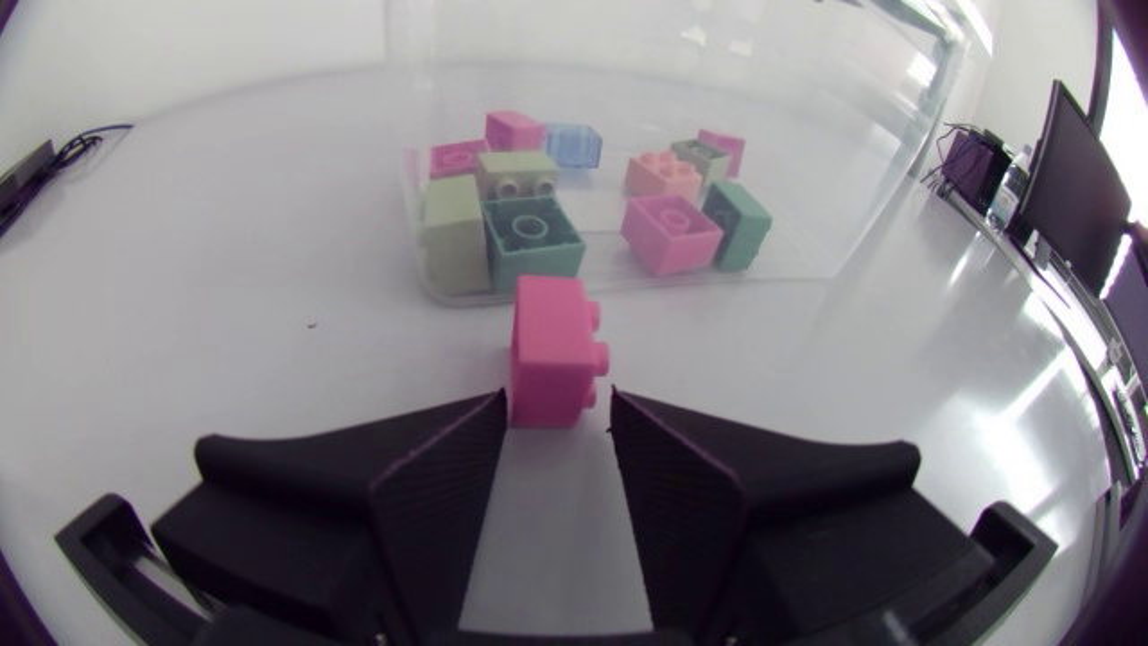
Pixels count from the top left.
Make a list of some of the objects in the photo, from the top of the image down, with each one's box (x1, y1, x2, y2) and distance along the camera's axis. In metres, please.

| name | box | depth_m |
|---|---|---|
| teal toy block | [422, 174, 490, 296] | 0.129 |
| pink toy block | [509, 275, 610, 429] | 0.092 |

